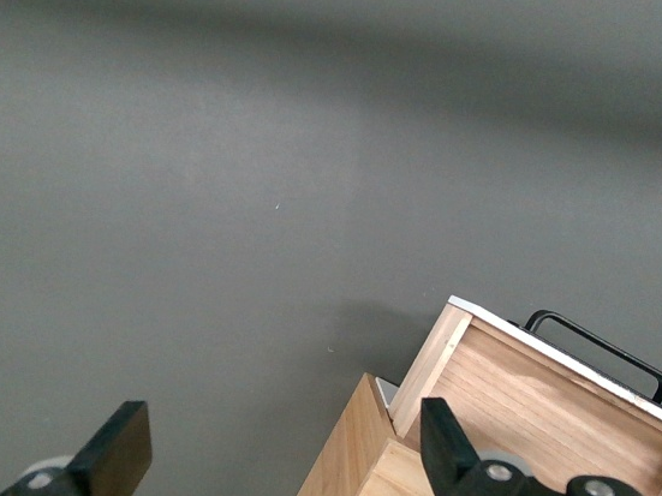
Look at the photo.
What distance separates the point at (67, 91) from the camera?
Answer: The camera is 59.7 centimeters from the point at (67, 91).
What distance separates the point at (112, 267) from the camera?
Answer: The camera is 61.2 centimeters from the point at (112, 267).
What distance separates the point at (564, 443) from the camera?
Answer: The camera is 51.5 centimeters from the point at (564, 443).
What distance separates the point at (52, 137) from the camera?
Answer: The camera is 60.0 centimeters from the point at (52, 137).
